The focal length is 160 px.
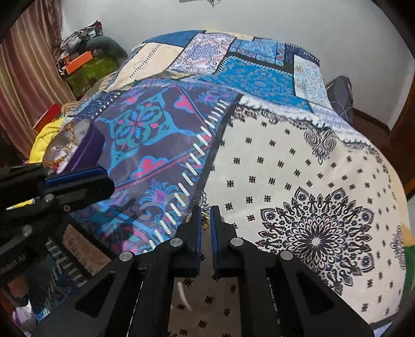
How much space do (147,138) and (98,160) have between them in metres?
0.073

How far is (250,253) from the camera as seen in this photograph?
68 mm

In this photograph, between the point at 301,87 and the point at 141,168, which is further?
the point at 301,87

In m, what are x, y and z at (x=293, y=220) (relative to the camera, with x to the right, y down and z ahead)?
(0.075, 0.040, 0.112)

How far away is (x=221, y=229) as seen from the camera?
0.298ft

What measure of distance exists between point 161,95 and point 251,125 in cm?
13.1

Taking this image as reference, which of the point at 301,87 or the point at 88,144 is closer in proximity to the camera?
the point at 88,144

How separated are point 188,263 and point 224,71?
486 millimetres

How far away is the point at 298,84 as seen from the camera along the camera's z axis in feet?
1.175

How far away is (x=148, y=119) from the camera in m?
0.179

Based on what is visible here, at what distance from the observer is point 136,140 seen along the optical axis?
0.560 feet

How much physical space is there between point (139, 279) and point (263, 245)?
3.60 inches

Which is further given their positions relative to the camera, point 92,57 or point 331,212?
point 92,57

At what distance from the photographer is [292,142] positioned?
0.145 metres

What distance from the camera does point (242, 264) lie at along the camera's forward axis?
0.063 meters

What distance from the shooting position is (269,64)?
0.402 meters

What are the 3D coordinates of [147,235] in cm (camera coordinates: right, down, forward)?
(-4.7, 5.5, 12.5)
